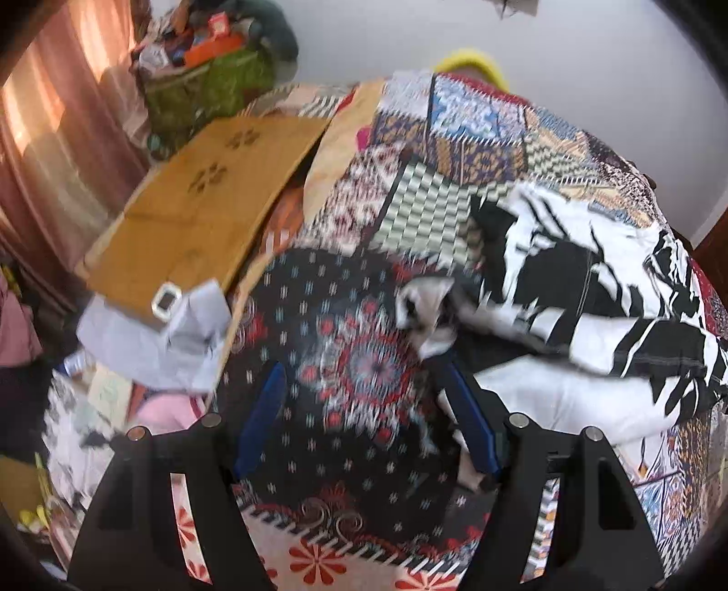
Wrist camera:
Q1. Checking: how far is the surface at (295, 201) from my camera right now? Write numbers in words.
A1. Forty-two centimetres.

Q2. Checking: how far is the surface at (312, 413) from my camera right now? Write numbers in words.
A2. Seventeen centimetres.

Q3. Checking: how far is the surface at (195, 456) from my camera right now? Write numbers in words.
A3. Five centimetres.

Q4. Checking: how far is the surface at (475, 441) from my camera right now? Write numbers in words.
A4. Seven centimetres.

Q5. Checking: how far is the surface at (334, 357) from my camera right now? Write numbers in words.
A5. Nineteen centimetres.

